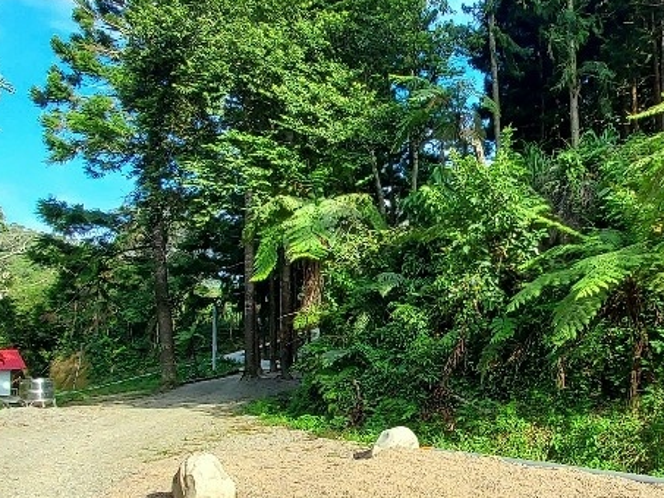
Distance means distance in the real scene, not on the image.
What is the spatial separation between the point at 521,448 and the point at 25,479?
17.0 ft

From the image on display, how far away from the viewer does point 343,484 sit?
4578 mm

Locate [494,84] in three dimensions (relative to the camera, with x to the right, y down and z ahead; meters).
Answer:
(4.24, -4.16, 14.78)

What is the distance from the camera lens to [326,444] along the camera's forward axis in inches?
272

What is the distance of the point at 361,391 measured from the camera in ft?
26.7

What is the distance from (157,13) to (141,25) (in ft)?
1.74

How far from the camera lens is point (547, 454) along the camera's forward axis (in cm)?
510

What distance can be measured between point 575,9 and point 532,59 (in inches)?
124

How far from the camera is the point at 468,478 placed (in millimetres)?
4180

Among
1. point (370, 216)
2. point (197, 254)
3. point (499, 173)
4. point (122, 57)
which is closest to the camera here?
point (499, 173)

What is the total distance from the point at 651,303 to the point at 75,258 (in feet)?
61.6

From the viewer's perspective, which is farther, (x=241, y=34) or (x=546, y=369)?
(x=241, y=34)

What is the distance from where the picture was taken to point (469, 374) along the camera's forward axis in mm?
7039

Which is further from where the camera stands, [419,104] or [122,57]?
[122,57]

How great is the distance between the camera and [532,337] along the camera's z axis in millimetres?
6394

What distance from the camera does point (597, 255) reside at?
17.6 ft

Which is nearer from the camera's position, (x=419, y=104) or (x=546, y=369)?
(x=546, y=369)

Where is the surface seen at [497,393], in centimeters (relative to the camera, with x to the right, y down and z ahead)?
(196, 170, 654)

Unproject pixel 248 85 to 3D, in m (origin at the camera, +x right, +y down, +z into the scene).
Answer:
(-1.47, -3.21, 12.81)

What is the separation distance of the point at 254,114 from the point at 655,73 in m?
9.80

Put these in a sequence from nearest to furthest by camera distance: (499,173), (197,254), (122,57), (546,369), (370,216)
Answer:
(546,369) < (499,173) < (370,216) < (122,57) < (197,254)

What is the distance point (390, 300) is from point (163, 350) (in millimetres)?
11361

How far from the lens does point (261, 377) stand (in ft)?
56.2
